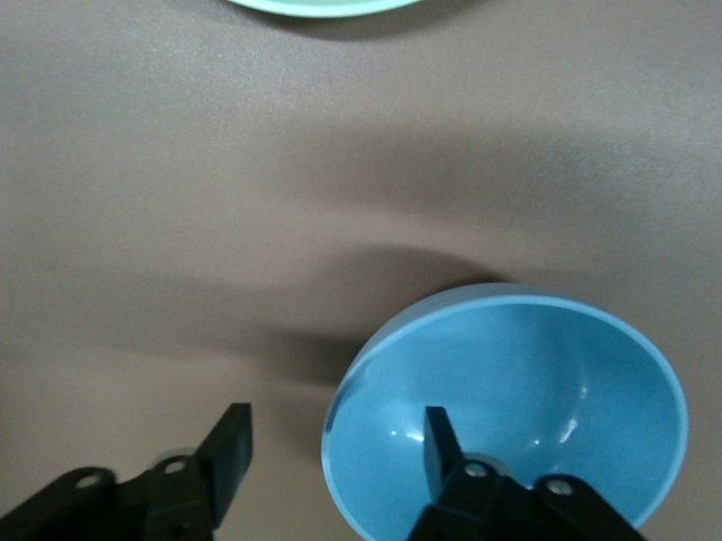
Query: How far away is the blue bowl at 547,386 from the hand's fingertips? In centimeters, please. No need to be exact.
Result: 10 cm
